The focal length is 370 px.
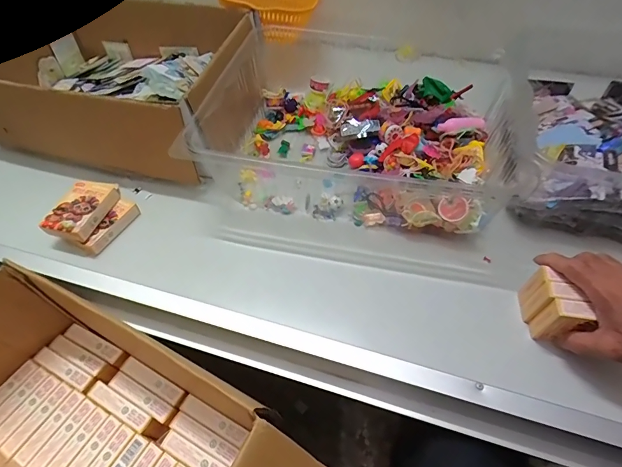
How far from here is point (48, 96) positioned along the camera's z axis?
0.571m

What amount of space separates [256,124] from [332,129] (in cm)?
14.5

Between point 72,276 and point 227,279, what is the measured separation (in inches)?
7.94

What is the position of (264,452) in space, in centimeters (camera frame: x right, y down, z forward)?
(-3.9, 18.0, 30.7)

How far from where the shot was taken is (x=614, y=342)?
371 millimetres

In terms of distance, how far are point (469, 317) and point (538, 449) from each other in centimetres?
15.8

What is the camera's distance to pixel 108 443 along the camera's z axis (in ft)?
1.428

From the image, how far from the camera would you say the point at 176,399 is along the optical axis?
0.460 metres

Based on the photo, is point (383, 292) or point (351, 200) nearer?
point (383, 292)

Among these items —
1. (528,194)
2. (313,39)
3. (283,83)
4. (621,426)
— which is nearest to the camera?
(621,426)

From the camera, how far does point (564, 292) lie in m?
0.414

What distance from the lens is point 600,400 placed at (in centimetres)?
40.7

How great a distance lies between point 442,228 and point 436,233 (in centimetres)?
1.4

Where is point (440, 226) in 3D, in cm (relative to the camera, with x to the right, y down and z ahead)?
(18.2, -1.0, 52.6)

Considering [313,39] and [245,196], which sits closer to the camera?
[245,196]

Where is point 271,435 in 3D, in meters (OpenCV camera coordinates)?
(-0.033, 0.169, 0.312)

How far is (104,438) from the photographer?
1.438ft

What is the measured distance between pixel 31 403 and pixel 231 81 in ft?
1.677

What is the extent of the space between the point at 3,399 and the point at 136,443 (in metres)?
0.190

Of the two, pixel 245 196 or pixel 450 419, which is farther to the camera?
pixel 245 196

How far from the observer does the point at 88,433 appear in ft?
1.452

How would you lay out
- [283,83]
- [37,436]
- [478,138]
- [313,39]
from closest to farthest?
[37,436] < [478,138] < [313,39] < [283,83]

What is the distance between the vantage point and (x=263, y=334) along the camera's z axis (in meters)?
0.453
